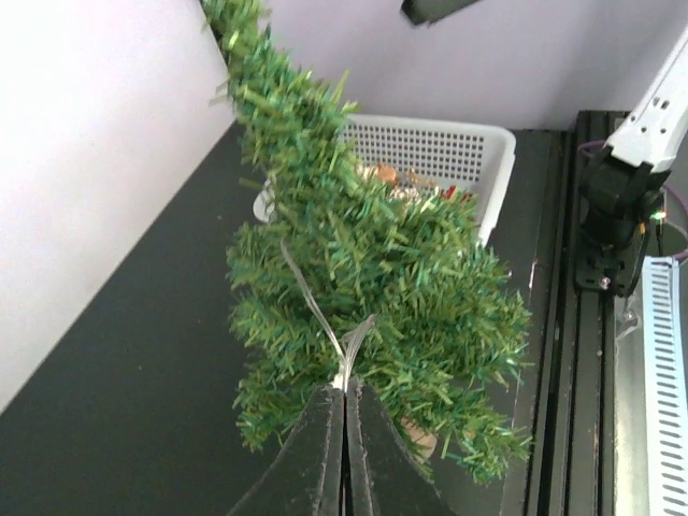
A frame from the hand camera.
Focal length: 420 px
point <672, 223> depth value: 59.5 cm
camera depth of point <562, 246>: 61.4 cm
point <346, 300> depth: 24.8 cm
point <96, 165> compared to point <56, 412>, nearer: Point <56, 412>
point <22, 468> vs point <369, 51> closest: Point <22, 468>
